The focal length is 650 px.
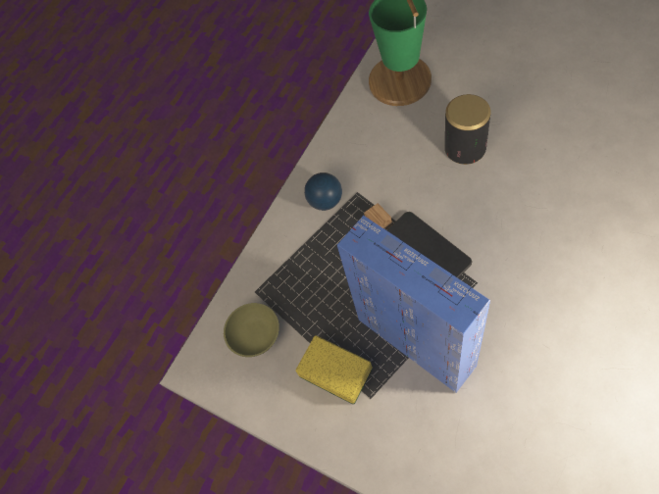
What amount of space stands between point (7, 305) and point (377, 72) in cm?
146.6

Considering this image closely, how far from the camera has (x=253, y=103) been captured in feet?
7.53

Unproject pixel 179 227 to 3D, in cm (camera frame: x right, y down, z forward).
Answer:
(-48.2, -6.2, 210.8)

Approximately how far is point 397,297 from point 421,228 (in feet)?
1.05

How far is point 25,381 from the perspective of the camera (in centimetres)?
194.3

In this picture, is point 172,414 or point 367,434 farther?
point 172,414

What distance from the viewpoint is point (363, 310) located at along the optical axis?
0.99 metres

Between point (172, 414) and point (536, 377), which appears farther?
point (172, 414)

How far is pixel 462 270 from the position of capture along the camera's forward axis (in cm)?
106.8

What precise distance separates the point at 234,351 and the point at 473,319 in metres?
0.44

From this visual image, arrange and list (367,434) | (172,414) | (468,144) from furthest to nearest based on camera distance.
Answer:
(172,414) > (468,144) > (367,434)

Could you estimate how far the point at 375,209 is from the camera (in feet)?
3.70

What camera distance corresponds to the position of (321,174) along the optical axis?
1126mm

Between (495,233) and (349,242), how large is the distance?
379 mm

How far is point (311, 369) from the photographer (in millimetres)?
1001

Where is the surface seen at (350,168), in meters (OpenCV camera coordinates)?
(0.039, -0.145, 1.199)

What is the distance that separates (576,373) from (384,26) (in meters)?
0.61

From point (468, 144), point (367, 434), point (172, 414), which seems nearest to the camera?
point (367, 434)

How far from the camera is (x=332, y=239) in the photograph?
3.728ft

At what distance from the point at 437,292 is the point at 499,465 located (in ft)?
1.07

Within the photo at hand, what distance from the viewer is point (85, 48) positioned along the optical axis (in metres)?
2.54

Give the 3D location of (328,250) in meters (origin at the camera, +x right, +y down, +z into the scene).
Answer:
(-0.002, 0.006, 1.128)

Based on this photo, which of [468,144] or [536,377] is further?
[468,144]
